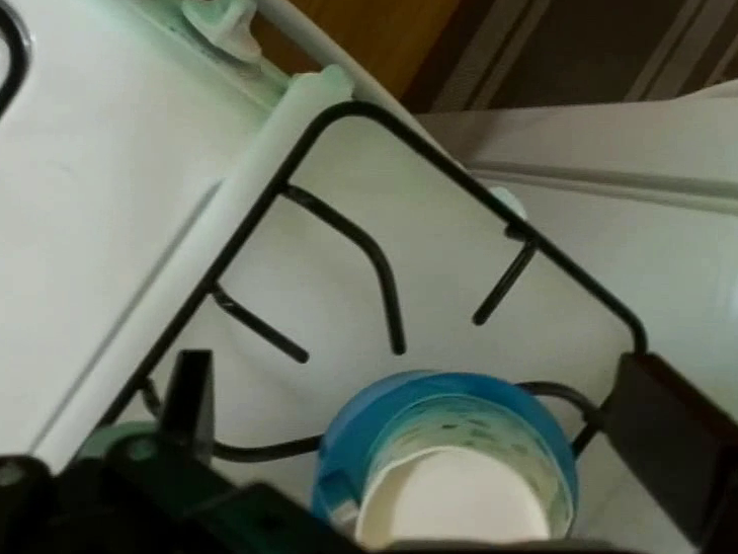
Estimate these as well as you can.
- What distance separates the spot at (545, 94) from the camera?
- approximately 1.363 metres
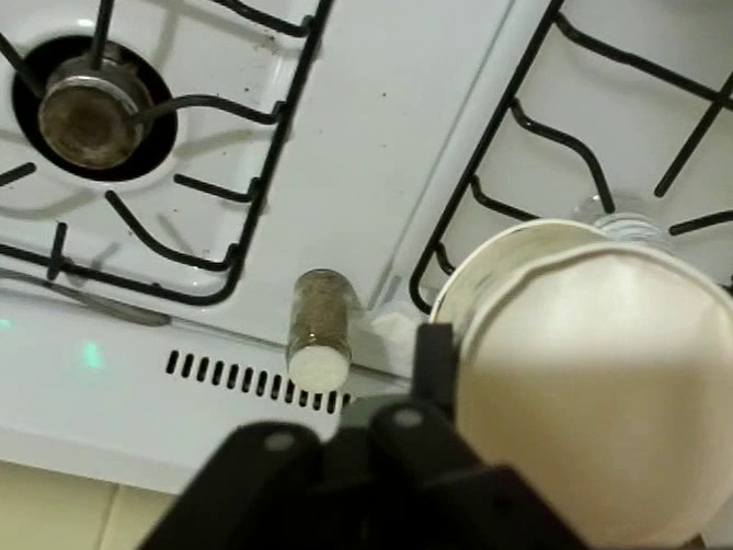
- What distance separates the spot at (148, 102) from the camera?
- approximately 0.533 metres
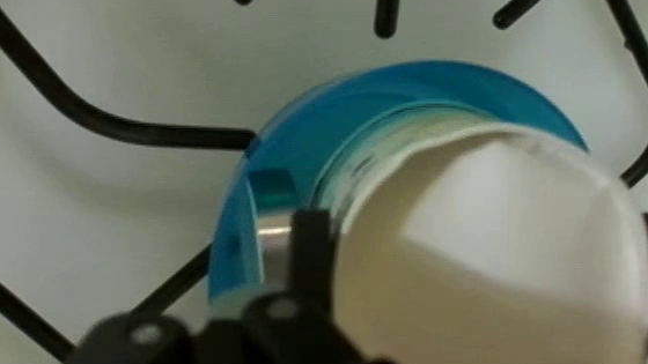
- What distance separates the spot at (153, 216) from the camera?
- approximately 0.302 metres
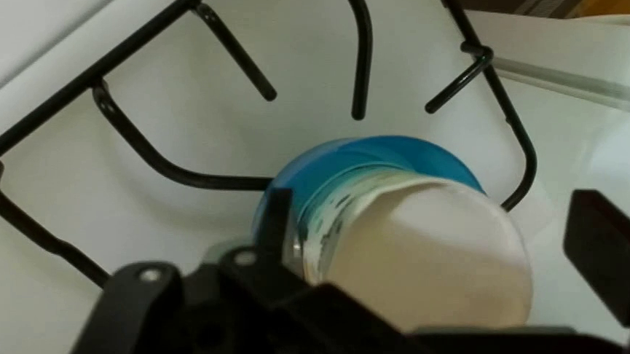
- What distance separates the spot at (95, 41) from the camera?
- approximately 0.250 metres
